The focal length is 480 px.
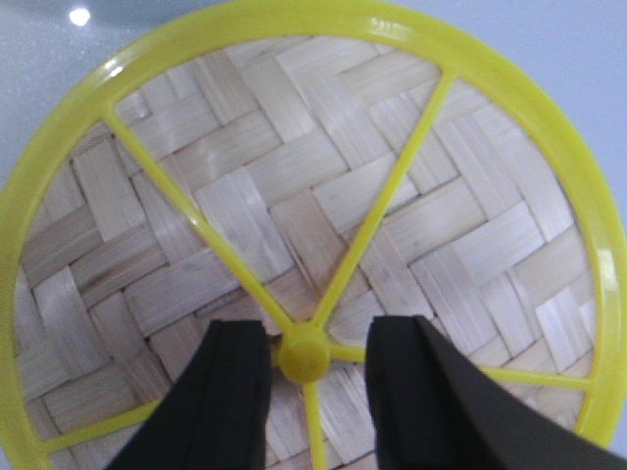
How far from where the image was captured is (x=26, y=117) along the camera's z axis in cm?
17.8

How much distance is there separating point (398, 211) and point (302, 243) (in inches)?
1.21

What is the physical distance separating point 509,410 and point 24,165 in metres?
0.16

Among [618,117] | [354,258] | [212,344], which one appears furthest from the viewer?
[618,117]

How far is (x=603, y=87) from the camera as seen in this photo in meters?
0.18

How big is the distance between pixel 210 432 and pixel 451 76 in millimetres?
128

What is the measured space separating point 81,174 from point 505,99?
138 millimetres

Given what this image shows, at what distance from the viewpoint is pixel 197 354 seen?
0.315 feet

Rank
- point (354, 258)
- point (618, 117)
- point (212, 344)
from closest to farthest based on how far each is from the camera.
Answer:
point (212, 344) < point (354, 258) < point (618, 117)

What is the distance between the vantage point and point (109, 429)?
5.97 inches

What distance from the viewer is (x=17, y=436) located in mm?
159

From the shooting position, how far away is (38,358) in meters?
0.16

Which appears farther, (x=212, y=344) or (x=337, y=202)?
(x=337, y=202)

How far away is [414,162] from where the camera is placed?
0.15 meters

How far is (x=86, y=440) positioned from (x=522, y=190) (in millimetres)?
159

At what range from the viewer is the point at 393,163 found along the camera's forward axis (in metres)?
0.15

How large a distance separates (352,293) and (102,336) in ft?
0.26

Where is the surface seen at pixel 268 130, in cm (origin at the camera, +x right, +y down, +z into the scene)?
(-1.3, -2.9, 14.9)

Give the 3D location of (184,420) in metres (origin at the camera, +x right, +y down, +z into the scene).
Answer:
(-0.020, 0.032, 0.078)

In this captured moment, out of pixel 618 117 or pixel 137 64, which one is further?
pixel 618 117

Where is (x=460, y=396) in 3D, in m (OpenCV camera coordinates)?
(0.025, 0.028, 0.080)

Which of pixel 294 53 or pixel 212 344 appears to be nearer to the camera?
pixel 212 344

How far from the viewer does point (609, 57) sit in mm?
181
